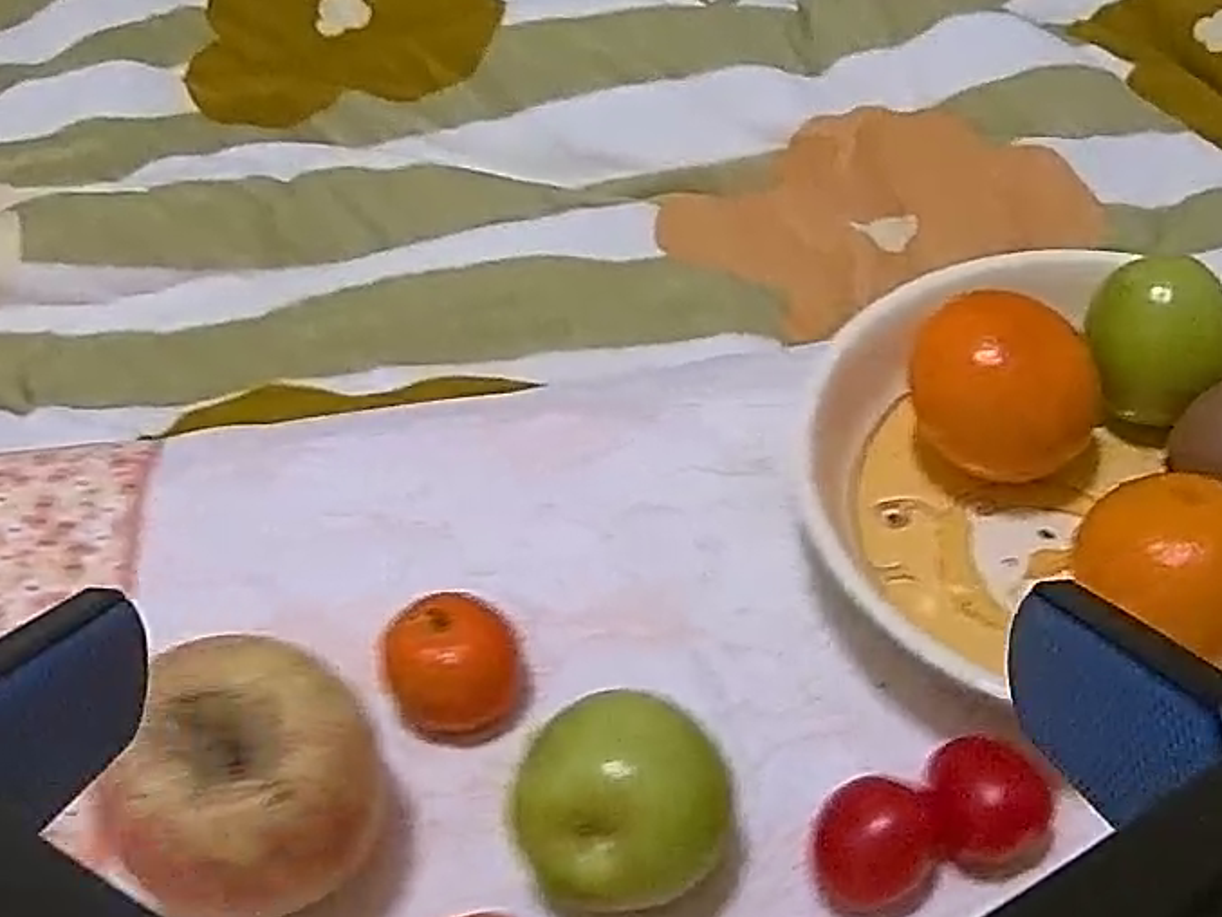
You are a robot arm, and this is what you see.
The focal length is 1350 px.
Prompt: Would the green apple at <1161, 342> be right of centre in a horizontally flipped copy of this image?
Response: no

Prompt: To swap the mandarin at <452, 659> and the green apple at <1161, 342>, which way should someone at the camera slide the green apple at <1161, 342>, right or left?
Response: left

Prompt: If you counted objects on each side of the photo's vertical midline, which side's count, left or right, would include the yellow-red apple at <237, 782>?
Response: left

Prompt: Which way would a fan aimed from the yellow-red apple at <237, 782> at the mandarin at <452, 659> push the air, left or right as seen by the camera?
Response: right

